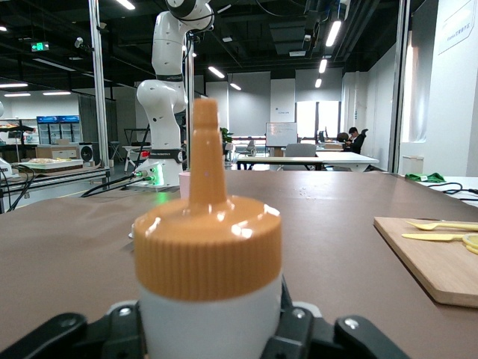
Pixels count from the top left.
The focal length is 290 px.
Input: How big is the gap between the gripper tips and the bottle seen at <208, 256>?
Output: Looks like 8.5 centimeters.
